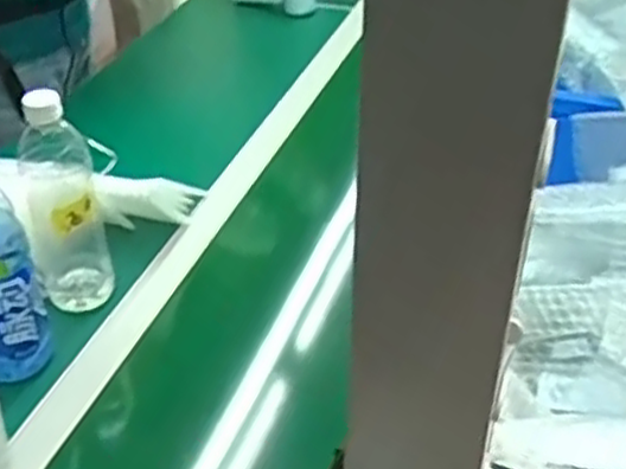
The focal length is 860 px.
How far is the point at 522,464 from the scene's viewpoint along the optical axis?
54.9 centimetres

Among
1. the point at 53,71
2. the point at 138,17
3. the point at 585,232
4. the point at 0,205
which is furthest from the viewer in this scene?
the point at 138,17

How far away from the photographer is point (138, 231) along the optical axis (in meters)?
0.942

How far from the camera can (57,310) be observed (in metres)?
0.837

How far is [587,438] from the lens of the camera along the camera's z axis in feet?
1.788

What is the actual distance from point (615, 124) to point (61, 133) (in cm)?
51.2

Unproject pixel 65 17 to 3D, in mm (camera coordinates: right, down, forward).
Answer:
(-331, -291, 1147)

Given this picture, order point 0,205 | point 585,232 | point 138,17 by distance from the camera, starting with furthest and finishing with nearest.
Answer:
point 138,17, point 585,232, point 0,205

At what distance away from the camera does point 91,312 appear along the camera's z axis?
0.860 m

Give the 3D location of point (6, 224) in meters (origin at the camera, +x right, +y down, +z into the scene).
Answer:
(-0.260, -0.009, 0.727)

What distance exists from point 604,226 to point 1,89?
0.794 metres

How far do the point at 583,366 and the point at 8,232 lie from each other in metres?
0.495

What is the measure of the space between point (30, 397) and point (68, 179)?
0.230m

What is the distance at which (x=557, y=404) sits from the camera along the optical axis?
71.1cm

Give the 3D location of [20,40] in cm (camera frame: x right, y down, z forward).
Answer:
(-38.5, -25.5, 113.0)

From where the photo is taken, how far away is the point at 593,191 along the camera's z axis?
2.596ft

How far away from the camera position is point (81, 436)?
89.8 cm

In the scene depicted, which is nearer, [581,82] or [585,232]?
[585,232]

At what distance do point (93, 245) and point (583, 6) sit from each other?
0.559m

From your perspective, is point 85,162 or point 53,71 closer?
point 85,162

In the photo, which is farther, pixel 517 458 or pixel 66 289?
pixel 66 289

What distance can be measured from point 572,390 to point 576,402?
0.034 feet

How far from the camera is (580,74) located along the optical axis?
0.876 metres
